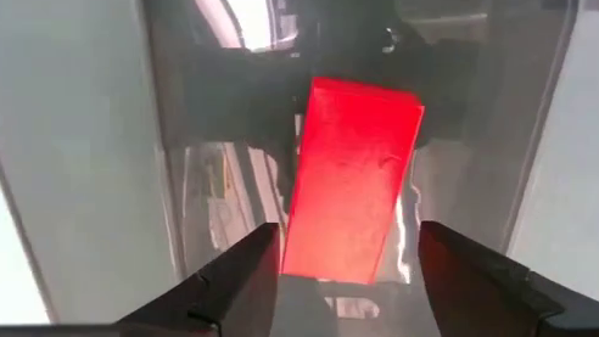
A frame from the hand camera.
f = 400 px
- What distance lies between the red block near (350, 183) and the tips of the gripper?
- 18 millimetres
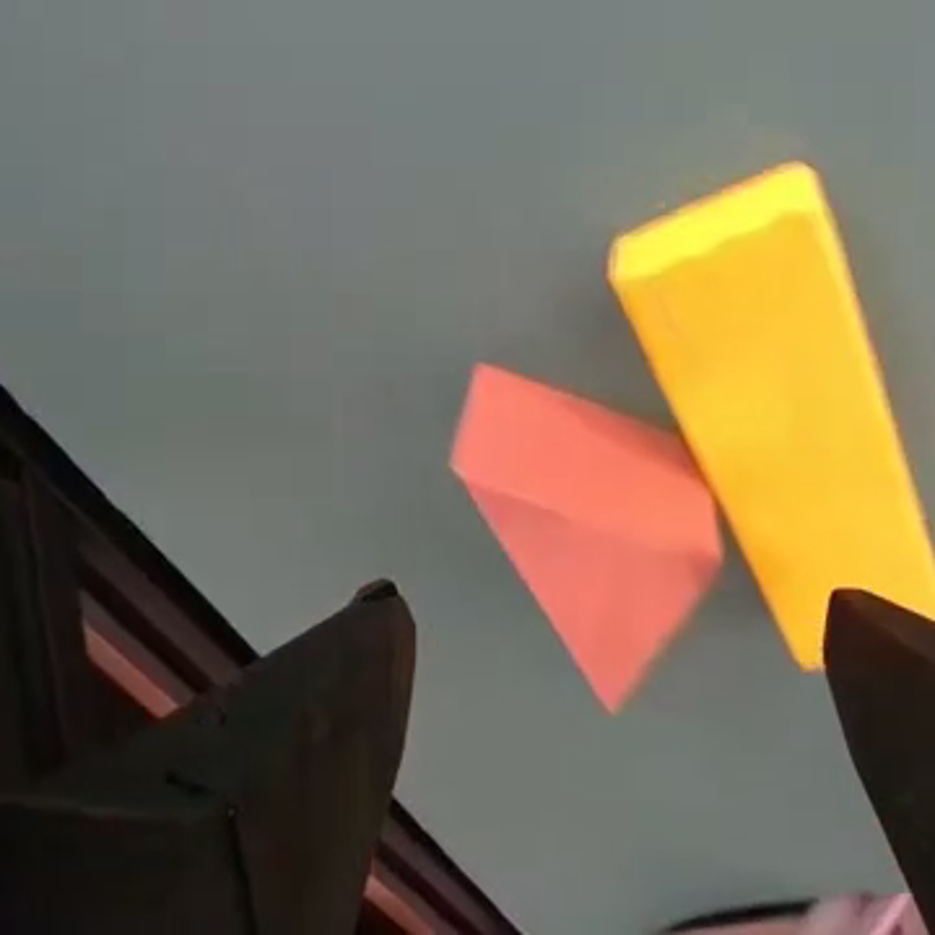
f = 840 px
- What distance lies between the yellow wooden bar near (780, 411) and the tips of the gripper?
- 41 millimetres
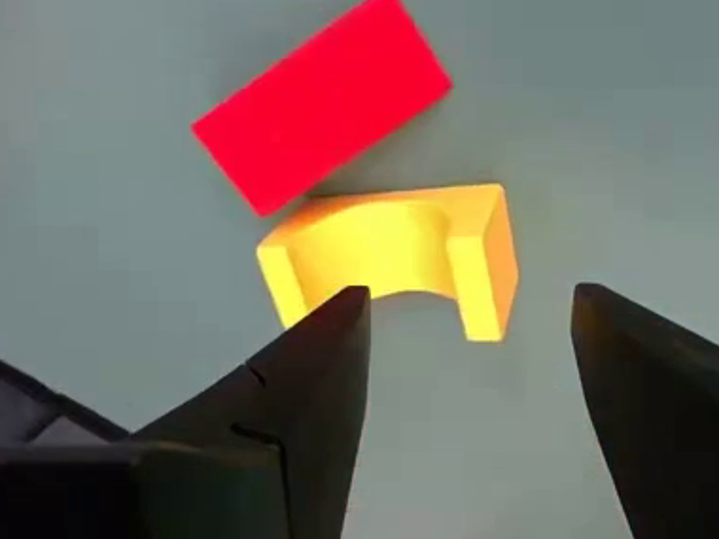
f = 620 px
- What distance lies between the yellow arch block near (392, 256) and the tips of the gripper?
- 57 millimetres
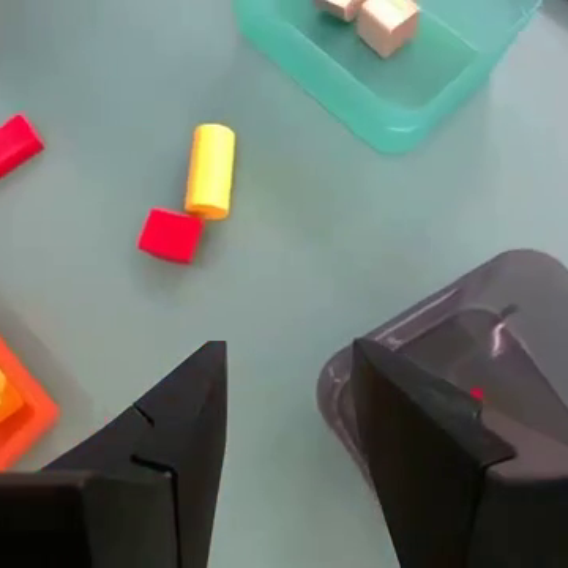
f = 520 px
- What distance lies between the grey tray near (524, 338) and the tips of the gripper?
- 258 millimetres
